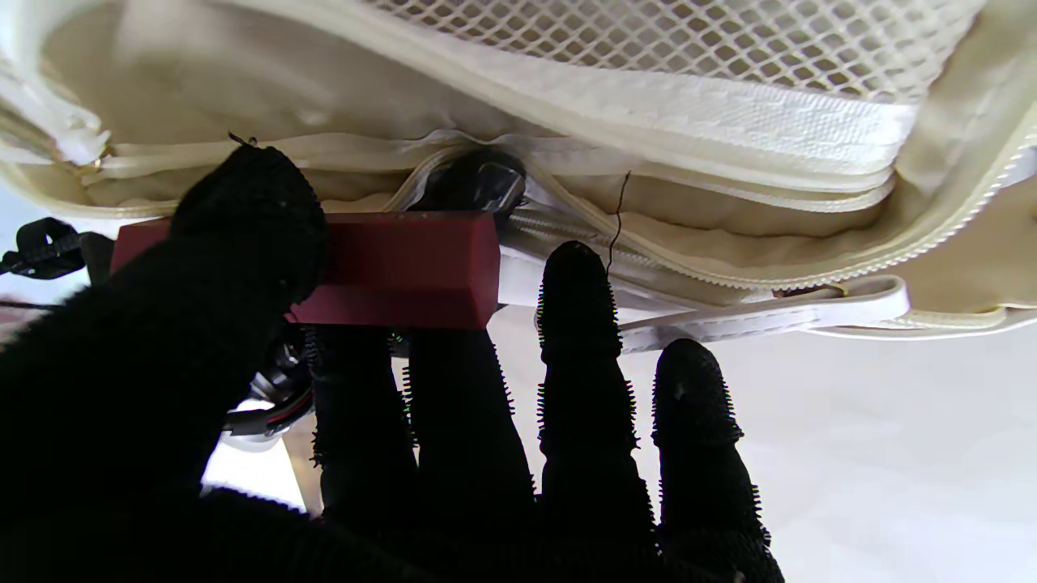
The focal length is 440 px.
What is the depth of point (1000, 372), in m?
0.323
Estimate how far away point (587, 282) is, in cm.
11.5
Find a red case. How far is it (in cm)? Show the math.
Position in the image: (389, 267)
Opposite edges: (393, 325), (396, 213)
Span in pixels = √((396 - 393)² + (325 - 213)²) = 112 px
Physical span ≈ 2.7 cm
Distance = focal length · physical span / span in pixels = 440 · 2.7 / 112 = 10.6 cm
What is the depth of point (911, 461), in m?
0.364
